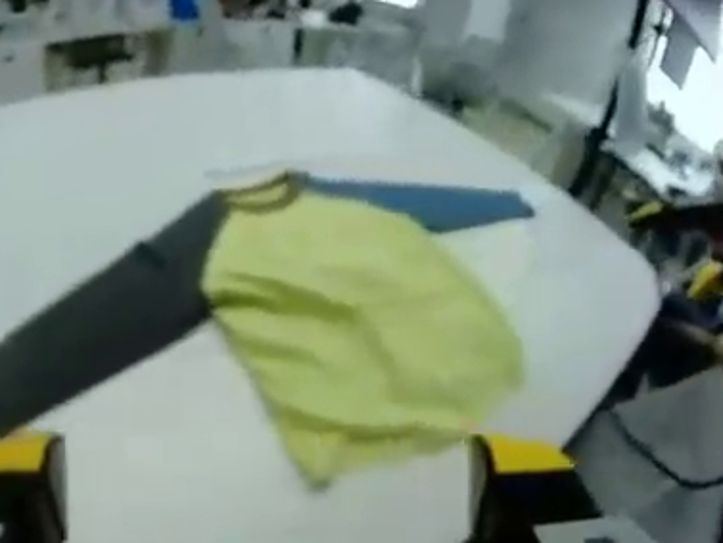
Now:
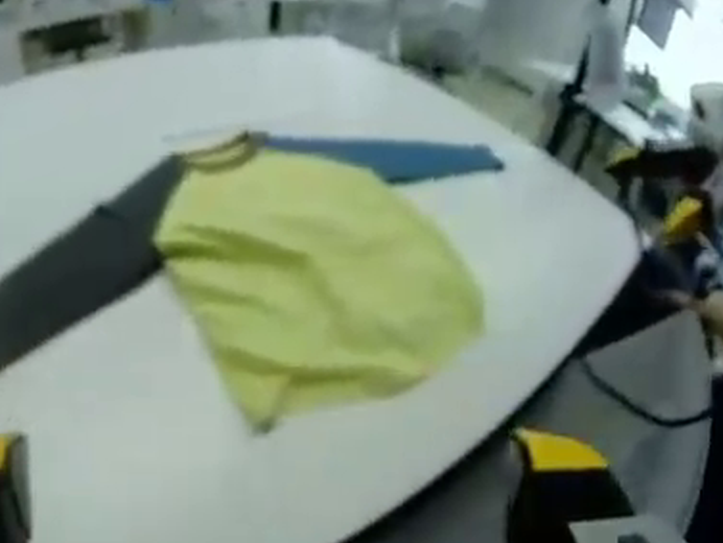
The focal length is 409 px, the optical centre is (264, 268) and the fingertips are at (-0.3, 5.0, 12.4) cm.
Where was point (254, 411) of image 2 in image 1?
[311, 469]
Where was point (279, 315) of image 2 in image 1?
[330, 370]
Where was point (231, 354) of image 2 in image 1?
[285, 410]
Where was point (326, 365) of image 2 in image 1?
[380, 422]
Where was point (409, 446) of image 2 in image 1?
[455, 501]
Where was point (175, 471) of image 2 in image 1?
[230, 529]
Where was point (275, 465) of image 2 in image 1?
[328, 521]
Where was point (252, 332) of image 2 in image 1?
[304, 388]
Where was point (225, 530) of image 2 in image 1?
out of view
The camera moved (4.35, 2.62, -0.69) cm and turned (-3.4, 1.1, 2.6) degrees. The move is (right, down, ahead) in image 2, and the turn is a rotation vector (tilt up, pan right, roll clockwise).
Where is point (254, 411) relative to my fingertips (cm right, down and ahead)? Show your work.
Match in image 1: (311, 469)
Lens distortion: too large to triangulate
Estimated depth ≈ 30.0 cm
Right of the camera ≈ -0.7 cm
Down from the camera ≈ 10.9 cm
Offset = (right, down, depth) - fingertips = (-0.7, 10.9, 30.0) - (-0.3, 5.0, 12.4) = (-0.4, 5.9, 17.6) cm
Would the fingertips close on that exact spot? no
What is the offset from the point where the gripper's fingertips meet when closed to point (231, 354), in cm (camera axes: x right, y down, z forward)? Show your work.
Match in image 1: (285, 410)
Lens distortion: small
With the camera's turn undone = (285, 410) rotated by (3.4, -1.1, -2.6) degrees = (283, 382)
Shift in x = 283 - 231 = 52 px
Pixels from centre = 283 - 264 = 19 px
Depth = (focal length × move right - pixels from centre × move ahead) / shift = (409 × 4.35 - 19 × (-0.69)) / 52 = (1779.15 - (-13.11)) / 52 = 1792.26 / 52 = 34.5 cm
Right of the camera = (x - centre x) × depth / focal length = (231 - 264) × 34.5 / 409 = -2.8 cm
Down from the camera = (y - centre y) × depth / focal length = (354 - 268) × 34.5 / 409 = 7.3 cm
Offset = (right, down, depth) - fingertips = (-2.8, 7.3, 34.5) - (-0.3, 5.0, 12.4) = (-2.5, 2.3, 22.1) cm
Would the fingertips close on that exact spot? no
